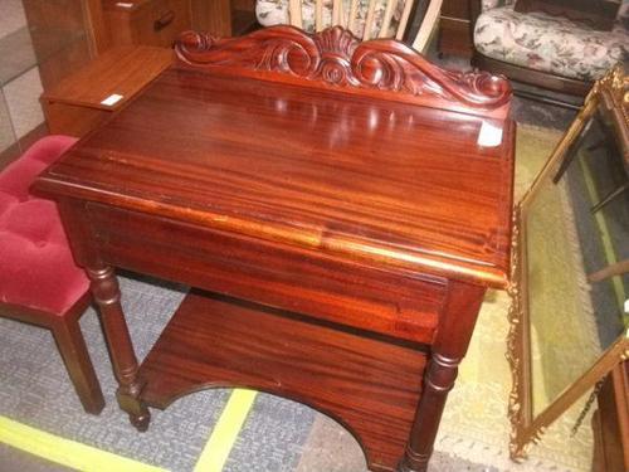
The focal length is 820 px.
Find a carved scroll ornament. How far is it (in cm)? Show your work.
Location: (346, 64)
Edges: (180, 39), (510, 89)
Span in the image = sqrt((510 - 180)**2 + (89 - 39)**2) = 334 px
Actual span ~ 74.0 cm
Distance = focal length * actual span / span in the image = 820 * 74.0 / 334 = 181.7 cm
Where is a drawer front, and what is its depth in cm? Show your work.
Location: (269, 275)
Edges: (93, 229), (435, 315)
Span in the image = sqrt((435 - 93)**2 + (315 - 229)**2) = 353 px
Actual span ~ 67.9 cm
Distance = focal length * actual span / span in the image = 820 * 67.9 / 353 = 157.7 cm
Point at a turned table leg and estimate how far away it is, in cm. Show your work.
Location: (118, 345)
Edges: (100, 268), (141, 431)
Span in the image = sqrt((141 - 100)**2 + (431 - 268)**2) = 168 px
Actual span ~ 38.7 cm
Distance = focal length * actual span / span in the image = 820 * 38.7 / 168 = 188.9 cm
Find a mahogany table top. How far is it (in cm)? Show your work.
Location: (306, 173)
Edges: (79, 142), (510, 203)
Span in the image = sqrt((510 - 79)**2 + (203 - 142)**2) = 435 px
Actual span ~ 85.3 cm
Distance = focal length * actual span / span in the image = 820 * 85.3 / 435 = 160.8 cm
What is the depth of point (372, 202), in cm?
153.6
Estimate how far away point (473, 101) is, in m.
1.773
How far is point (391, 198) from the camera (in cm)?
155.1
